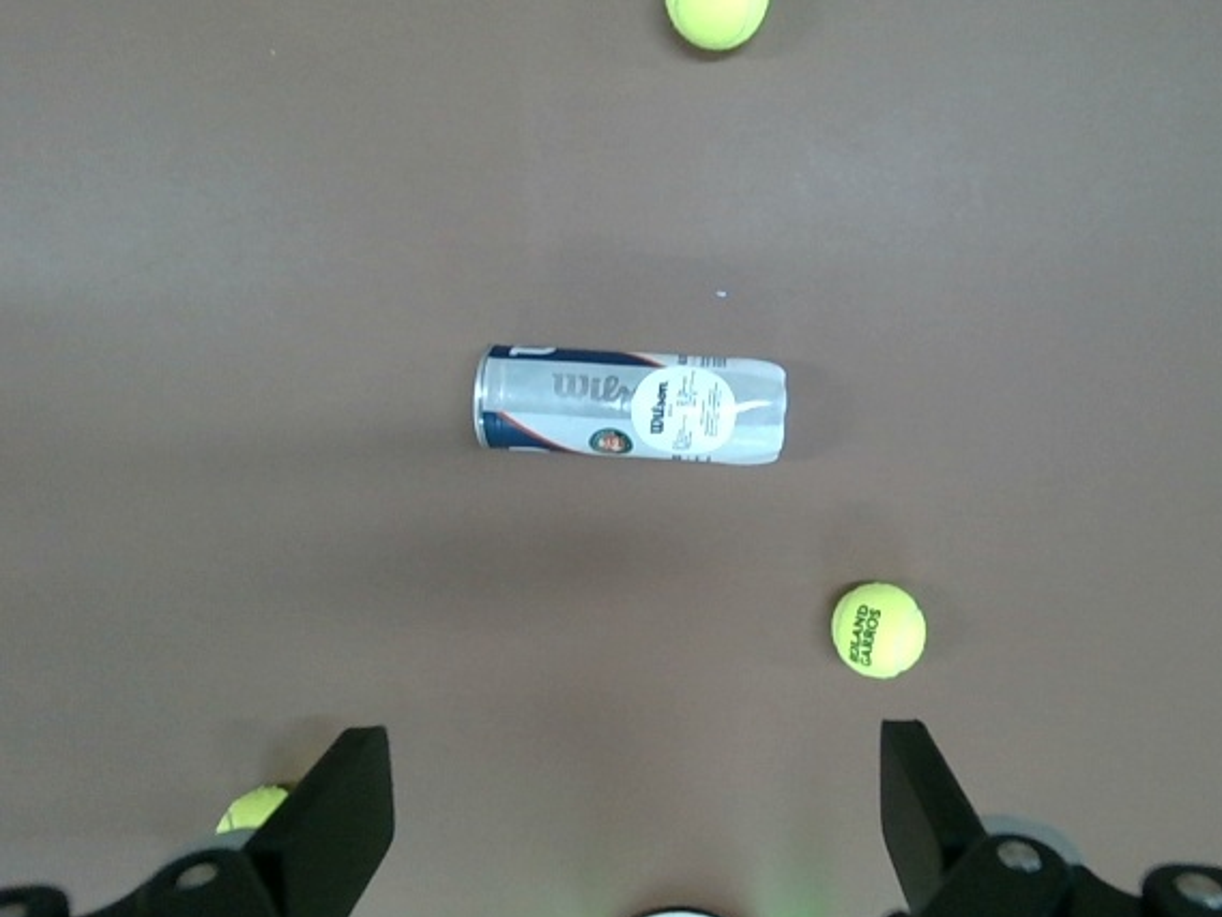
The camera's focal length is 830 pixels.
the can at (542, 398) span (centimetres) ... 20.8
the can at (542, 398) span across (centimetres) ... 7.1
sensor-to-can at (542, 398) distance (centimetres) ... 56.0
